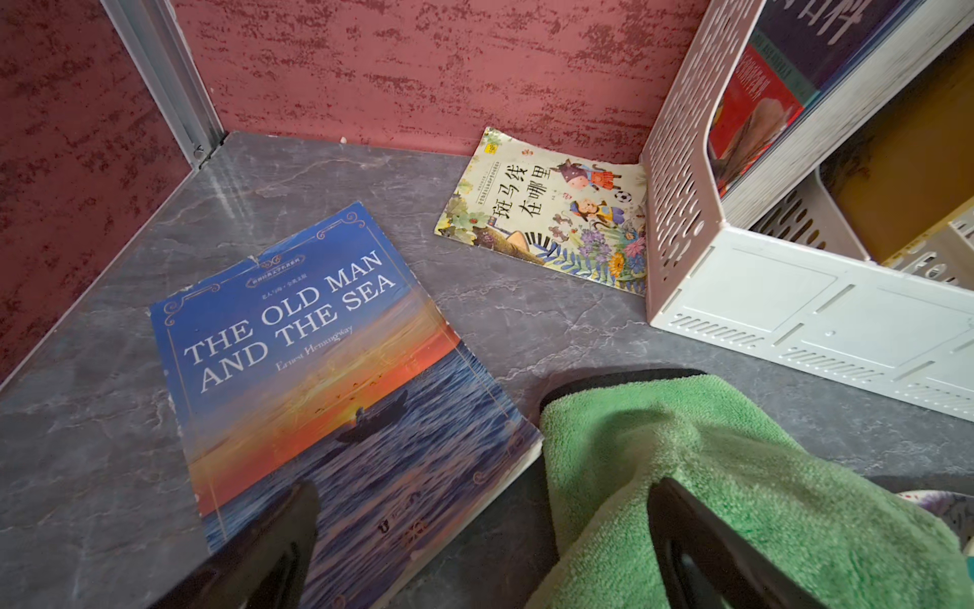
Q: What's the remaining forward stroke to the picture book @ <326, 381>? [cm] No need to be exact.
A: 9cm
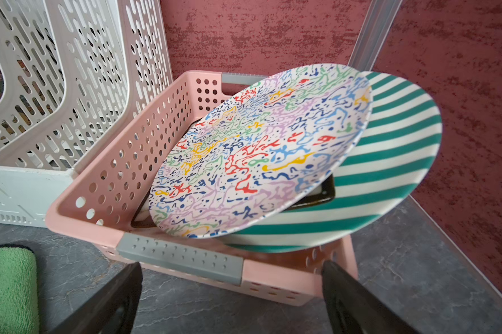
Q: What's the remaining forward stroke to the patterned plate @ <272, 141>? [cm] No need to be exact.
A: 12cm
